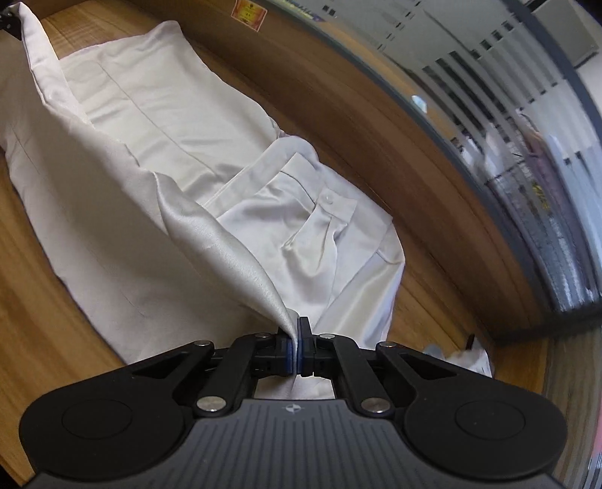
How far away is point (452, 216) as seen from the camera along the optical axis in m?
0.359

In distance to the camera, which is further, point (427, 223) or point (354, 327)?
point (427, 223)

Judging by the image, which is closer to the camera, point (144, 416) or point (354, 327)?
point (144, 416)

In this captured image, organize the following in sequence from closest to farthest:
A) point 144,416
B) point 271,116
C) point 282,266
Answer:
point 144,416, point 282,266, point 271,116

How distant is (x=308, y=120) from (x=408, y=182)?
6.83 inches

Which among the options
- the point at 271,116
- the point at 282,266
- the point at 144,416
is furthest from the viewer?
the point at 271,116

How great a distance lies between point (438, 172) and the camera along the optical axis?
13.01 inches

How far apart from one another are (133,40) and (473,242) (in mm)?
641

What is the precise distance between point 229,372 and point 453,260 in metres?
0.428

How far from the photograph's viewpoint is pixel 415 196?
1.230 ft

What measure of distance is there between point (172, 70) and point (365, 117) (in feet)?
0.950

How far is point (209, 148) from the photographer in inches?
11.28

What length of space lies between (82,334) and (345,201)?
31.6 cm

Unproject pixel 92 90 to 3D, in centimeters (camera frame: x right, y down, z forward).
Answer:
(-26.9, -21.6, 25.2)

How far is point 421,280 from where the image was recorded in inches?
14.99

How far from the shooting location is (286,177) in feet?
1.033

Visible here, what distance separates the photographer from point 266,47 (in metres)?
0.337

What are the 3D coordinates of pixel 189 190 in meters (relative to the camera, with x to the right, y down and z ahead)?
(-0.108, -0.064, 0.267)

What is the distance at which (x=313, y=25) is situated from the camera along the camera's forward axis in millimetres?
283

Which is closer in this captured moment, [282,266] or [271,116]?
[282,266]

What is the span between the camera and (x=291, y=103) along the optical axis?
38.4cm

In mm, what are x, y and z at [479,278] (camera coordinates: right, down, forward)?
(303, 43, 386)

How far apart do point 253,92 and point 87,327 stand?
376 mm
